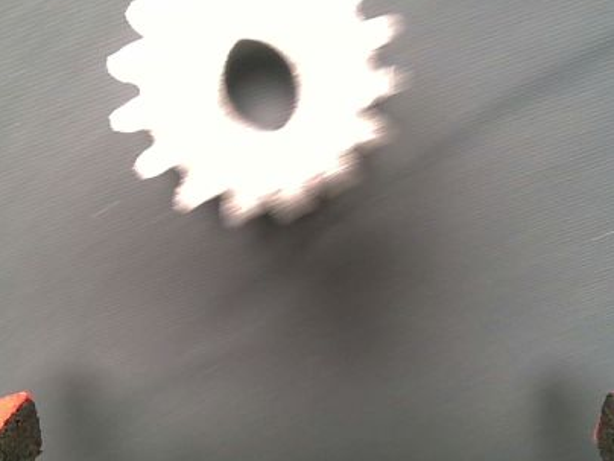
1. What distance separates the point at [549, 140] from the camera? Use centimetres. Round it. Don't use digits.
Twelve centimetres.
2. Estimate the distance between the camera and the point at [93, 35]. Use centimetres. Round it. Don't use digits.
Eleven centimetres.
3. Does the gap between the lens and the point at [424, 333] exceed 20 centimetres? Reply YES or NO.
NO.
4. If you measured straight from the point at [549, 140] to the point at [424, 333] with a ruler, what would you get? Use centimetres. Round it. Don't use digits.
Five centimetres.
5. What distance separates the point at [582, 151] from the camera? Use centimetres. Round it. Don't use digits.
Twelve centimetres.
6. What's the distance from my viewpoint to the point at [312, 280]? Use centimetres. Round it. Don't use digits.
Twelve centimetres.
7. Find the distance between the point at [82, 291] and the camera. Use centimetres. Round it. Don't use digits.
Twelve centimetres.
